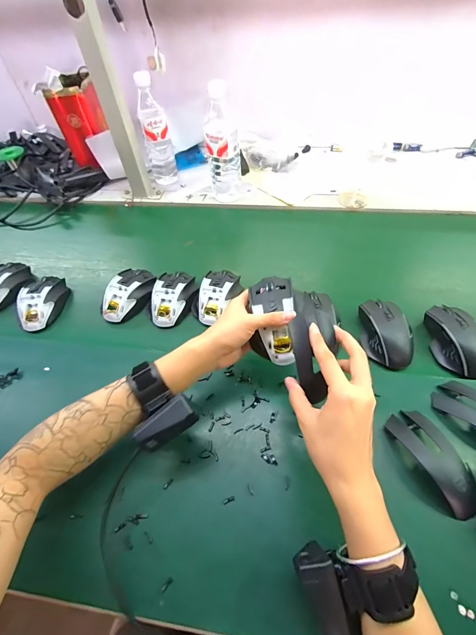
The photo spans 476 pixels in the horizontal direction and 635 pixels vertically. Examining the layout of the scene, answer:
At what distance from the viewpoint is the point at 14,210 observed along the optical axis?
2.472 ft

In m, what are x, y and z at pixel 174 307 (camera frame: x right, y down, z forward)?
(-0.106, -0.017, 0.522)

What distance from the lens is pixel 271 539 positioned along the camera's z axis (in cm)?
33.4

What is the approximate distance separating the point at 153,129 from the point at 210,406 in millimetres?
619

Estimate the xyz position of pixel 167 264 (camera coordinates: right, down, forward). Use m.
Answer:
(-0.190, -0.142, 0.829)

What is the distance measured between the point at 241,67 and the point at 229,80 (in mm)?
40

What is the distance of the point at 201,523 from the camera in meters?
0.349

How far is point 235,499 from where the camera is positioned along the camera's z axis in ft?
1.182

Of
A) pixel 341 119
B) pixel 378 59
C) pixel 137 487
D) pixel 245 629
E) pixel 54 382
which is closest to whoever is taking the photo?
pixel 245 629

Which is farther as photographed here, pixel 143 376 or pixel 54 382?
pixel 54 382

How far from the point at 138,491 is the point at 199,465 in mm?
77

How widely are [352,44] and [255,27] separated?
0.223 m

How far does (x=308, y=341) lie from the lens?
33.0 centimetres

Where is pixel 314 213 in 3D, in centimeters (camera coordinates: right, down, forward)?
(20.6, -28.1, 83.9)

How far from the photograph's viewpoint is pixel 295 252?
0.894 m

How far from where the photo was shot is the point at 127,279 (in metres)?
0.546

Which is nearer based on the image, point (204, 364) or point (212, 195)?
point (204, 364)

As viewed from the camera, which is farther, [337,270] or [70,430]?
[337,270]

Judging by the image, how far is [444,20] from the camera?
632 mm

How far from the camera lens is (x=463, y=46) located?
661mm

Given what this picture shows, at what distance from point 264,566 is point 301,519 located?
0.194 feet

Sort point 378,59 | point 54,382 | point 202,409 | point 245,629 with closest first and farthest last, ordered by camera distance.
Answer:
point 245,629, point 202,409, point 54,382, point 378,59

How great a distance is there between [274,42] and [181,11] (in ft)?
0.698
